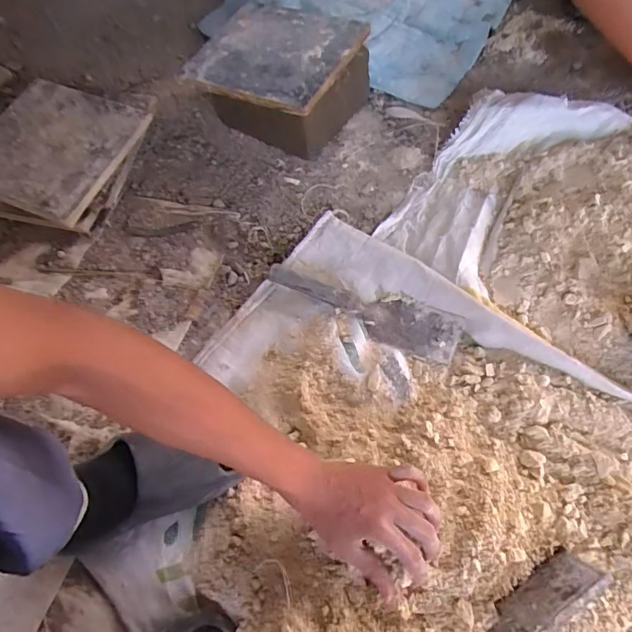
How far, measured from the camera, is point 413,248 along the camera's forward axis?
0.646 meters

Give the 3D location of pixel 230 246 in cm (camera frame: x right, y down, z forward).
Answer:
(-13.0, -10.8, 69.4)

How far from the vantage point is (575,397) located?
1.619 ft

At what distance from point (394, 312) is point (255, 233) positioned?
0.832 feet

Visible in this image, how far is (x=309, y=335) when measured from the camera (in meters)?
0.595

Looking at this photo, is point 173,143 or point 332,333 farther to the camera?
point 173,143

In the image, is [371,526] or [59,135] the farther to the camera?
[59,135]

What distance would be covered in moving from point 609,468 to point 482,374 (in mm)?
161

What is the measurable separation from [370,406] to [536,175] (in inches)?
17.73

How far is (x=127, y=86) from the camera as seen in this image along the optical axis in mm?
852

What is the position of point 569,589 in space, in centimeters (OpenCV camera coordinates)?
(22.9, 24.6, 39.5)

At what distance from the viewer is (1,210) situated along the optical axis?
2.485ft

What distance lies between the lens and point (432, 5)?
0.919 meters

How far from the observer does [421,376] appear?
55.7cm

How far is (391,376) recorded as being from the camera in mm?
553

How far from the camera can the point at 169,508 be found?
1.665 ft

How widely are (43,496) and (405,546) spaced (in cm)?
29.8

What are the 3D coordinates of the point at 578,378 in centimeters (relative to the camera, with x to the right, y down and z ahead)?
(31.0, 7.3, 50.5)

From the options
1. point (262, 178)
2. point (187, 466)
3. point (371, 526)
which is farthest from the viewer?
point (262, 178)

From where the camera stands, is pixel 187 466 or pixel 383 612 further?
pixel 187 466

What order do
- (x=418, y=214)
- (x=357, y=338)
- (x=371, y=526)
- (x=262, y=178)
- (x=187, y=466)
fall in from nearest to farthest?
(x=371, y=526) < (x=187, y=466) < (x=357, y=338) < (x=418, y=214) < (x=262, y=178)

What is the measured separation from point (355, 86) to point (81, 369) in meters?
0.661

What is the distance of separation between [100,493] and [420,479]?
0.322 meters
